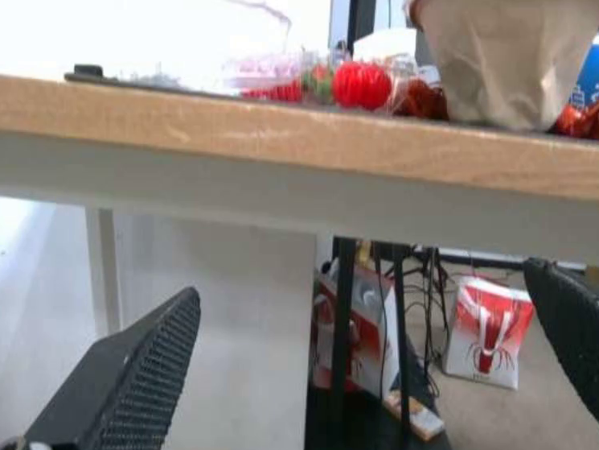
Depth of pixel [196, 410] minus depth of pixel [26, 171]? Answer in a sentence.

The distance from the camera to pixel [196, 410] exceeds that to pixel [26, 171] by 669 millimeters.

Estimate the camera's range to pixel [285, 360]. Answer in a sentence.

The depth at pixel [285, 360] is 924 millimeters.

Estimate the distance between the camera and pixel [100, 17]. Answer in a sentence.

In this image, the depth of pixel [100, 17] is roughly 838 millimeters.

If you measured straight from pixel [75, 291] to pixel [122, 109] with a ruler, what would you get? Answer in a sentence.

The 3D distance between pixel [75, 291] and pixel [122, 109] comes to 865 millimeters.

